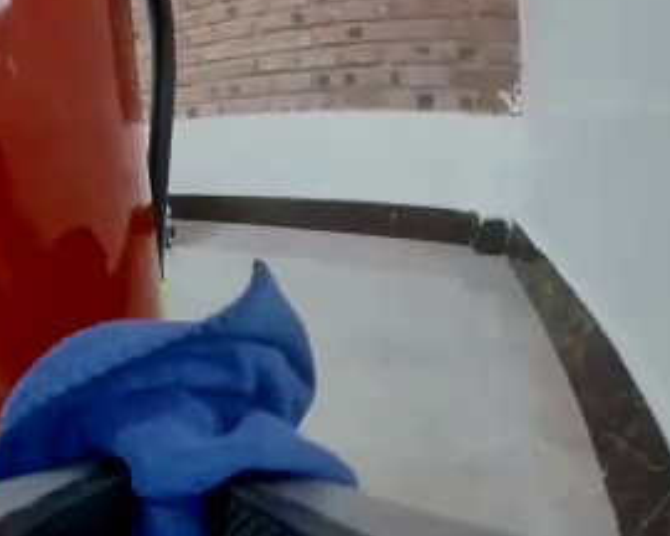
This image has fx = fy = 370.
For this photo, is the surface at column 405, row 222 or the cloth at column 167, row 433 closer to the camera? cloth at column 167, row 433
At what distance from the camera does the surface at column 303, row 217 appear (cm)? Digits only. 116.0
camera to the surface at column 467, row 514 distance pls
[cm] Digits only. 31.9
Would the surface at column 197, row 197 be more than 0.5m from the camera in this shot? yes
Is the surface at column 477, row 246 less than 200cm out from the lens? yes
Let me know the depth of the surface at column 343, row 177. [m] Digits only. 1.121
